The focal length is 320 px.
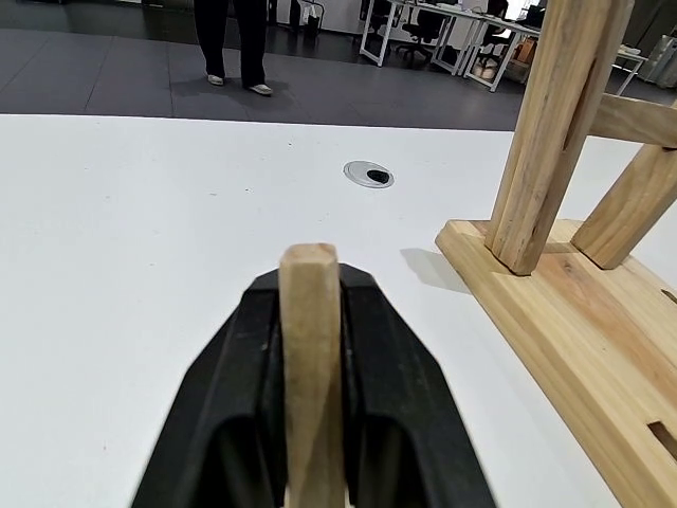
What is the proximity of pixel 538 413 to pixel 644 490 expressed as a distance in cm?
5.3

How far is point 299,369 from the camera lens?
0.215ft

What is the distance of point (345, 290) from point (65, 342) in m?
0.184

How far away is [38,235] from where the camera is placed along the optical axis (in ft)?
0.752

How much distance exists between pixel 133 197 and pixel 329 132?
0.926 ft

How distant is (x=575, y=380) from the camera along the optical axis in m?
0.186

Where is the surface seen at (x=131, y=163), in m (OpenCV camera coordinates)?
(-0.201, -0.101, 0.319)

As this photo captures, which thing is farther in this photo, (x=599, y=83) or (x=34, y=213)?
(x=34, y=213)

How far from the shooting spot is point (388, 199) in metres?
0.361

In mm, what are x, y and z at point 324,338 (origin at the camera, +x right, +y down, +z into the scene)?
(-2, 15, 65)

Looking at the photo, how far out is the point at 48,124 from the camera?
34.6cm

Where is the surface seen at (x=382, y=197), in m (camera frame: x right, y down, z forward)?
(0.054, -0.078, 0.363)

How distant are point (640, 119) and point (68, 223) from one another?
0.401m

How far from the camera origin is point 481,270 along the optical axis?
0.824ft

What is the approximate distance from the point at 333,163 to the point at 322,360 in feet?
1.205

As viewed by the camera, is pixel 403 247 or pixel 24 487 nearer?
pixel 24 487

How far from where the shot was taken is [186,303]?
0.683 feet

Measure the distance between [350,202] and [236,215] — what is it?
4.70 inches

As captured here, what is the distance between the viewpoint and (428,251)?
0.983 feet

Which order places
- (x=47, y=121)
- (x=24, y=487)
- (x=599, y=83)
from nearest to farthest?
(x=24, y=487) → (x=599, y=83) → (x=47, y=121)

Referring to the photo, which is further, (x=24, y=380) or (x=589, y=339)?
(x=589, y=339)

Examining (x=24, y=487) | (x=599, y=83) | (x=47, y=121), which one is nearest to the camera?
(x=24, y=487)

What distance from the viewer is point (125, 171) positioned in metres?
0.306
